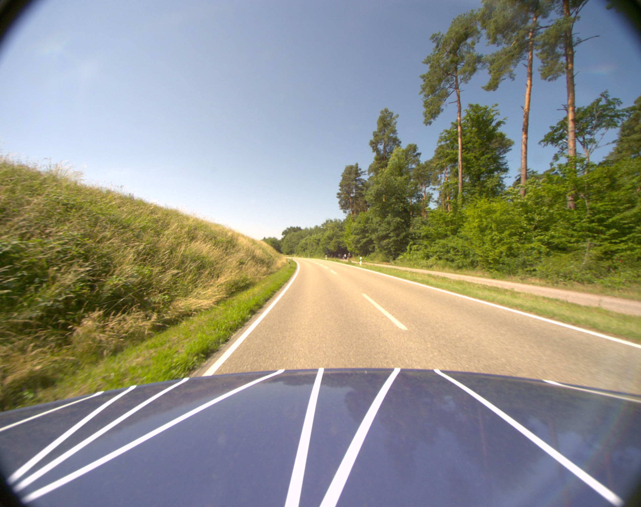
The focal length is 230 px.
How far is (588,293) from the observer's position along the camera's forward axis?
9.97m

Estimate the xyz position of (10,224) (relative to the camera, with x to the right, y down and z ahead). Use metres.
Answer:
(-6.98, -0.69, 5.05)

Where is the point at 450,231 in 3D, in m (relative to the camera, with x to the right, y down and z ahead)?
(13.57, -2.59, 23.68)

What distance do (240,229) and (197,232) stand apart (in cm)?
1152

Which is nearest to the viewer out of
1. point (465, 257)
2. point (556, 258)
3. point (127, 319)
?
point (127, 319)

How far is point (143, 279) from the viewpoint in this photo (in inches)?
233

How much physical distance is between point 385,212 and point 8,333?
34275 millimetres

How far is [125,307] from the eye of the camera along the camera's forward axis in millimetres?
5344

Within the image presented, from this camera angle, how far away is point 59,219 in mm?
6481

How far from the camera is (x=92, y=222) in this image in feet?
24.8

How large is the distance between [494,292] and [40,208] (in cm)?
1573

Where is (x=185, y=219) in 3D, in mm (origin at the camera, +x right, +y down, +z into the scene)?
(-9485, -2551, 15714)

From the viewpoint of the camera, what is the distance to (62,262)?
509 cm

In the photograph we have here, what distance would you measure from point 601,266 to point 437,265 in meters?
11.3

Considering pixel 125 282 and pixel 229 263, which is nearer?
pixel 125 282

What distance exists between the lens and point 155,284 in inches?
263

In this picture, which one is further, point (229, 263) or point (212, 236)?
point (212, 236)

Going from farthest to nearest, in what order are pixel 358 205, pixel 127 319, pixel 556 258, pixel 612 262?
1. pixel 358 205
2. pixel 556 258
3. pixel 612 262
4. pixel 127 319

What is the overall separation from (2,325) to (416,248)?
32083 millimetres

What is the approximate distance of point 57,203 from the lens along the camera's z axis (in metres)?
6.24

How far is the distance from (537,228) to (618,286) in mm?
8841

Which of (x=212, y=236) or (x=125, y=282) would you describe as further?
(x=212, y=236)

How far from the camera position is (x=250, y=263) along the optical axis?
1676 centimetres
